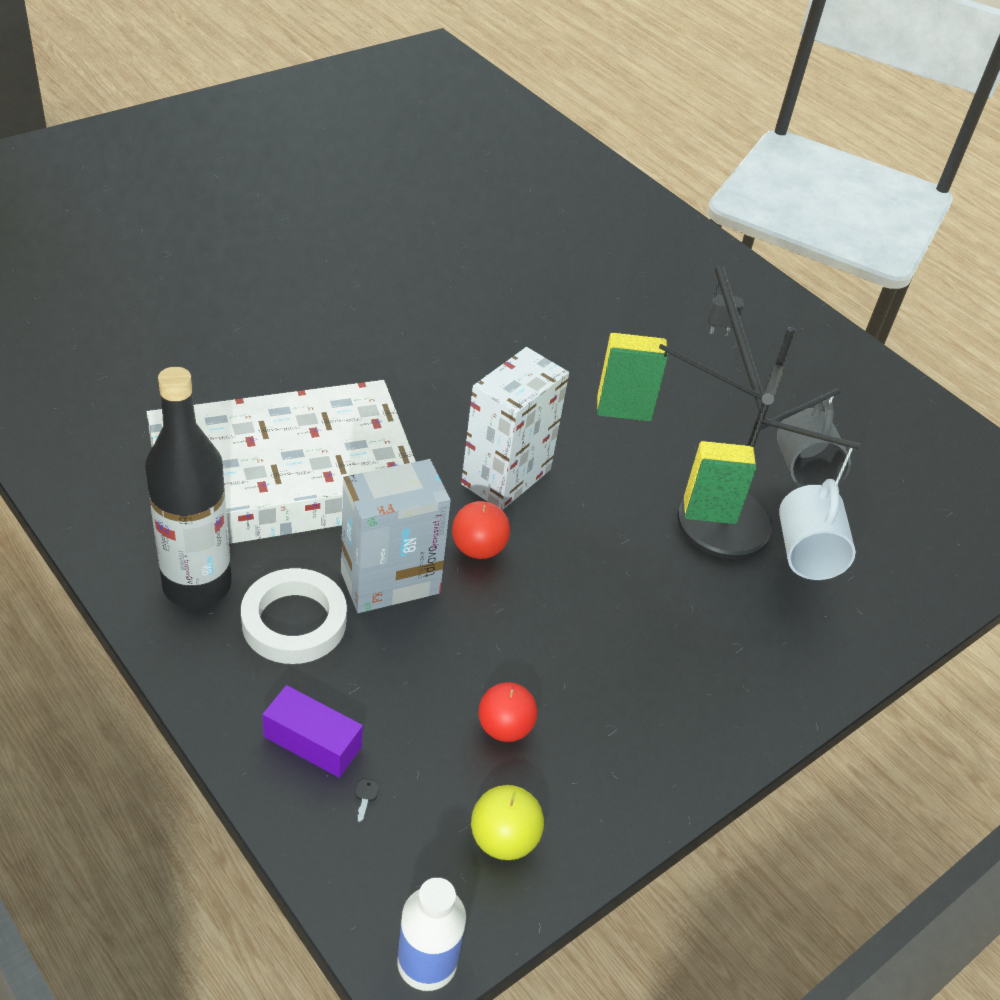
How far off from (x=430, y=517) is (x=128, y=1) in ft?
10.569

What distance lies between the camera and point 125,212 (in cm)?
185.4

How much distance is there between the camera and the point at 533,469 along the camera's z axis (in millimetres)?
1523

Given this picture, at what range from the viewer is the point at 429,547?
4.408 feet

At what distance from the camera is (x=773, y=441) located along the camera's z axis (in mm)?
1652

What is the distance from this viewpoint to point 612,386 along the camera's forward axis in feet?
4.527

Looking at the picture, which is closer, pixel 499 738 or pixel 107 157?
pixel 499 738

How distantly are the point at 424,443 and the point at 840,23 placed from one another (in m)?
1.602

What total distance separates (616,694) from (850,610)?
32.0 centimetres

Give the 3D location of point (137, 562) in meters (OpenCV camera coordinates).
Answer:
(-0.408, 0.070, 1.396)

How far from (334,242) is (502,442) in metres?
0.582

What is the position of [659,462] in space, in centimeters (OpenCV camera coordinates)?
(20.6, -4.8, 160.0)

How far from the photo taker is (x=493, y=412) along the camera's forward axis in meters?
1.420

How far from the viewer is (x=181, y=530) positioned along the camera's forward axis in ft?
4.162

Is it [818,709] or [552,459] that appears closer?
[818,709]

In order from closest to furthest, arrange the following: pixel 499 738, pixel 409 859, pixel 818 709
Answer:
1. pixel 409 859
2. pixel 499 738
3. pixel 818 709

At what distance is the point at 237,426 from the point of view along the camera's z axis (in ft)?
4.880
